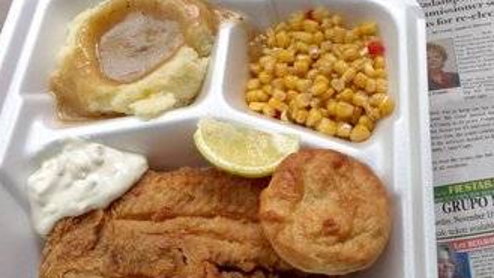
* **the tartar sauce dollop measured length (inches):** 2.3
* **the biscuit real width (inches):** 2.4
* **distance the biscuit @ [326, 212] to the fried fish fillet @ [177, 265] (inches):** 3.0
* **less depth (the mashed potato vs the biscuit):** biscuit
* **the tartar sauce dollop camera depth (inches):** 16.0
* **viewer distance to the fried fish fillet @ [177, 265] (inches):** 15.4
